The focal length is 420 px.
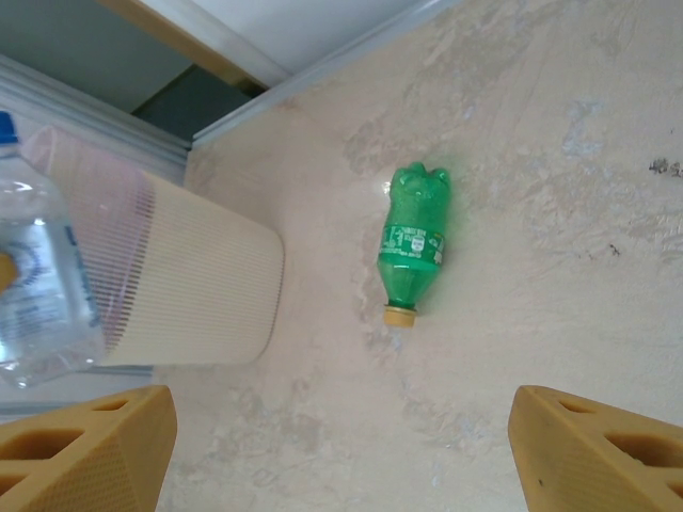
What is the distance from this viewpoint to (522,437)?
89 millimetres

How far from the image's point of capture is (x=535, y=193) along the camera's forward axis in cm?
38.3

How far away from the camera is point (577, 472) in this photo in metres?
0.069

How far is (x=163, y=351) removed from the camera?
46.6cm

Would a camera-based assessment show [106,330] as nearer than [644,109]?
No

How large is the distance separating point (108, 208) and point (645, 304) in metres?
0.480

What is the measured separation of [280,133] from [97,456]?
661 millimetres

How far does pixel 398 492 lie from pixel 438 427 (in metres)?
0.076

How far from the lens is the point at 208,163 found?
83.0cm

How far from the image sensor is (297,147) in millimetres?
644

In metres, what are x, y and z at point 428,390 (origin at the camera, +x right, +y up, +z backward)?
(0.087, -0.133, -0.406)

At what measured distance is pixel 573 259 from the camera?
348mm

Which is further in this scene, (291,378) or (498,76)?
(291,378)

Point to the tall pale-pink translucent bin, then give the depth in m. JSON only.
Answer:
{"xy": [203, 277], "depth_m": 0.500}

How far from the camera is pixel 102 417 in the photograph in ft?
0.247

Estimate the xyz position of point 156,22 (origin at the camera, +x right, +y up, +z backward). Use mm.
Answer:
(-302, 381, -688)

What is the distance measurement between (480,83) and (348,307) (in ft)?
0.948

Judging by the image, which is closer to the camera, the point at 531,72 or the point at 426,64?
the point at 531,72
